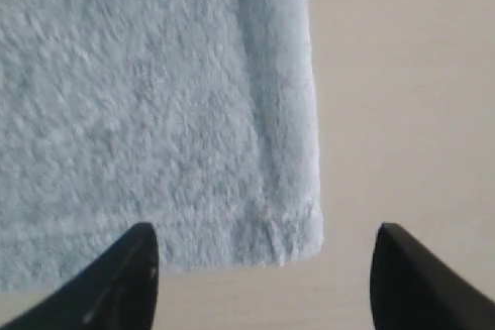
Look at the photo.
tool tip to the towel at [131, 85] along axis: 63 millimetres.
end effector lateral offset to the towel: Left by 46 millimetres.
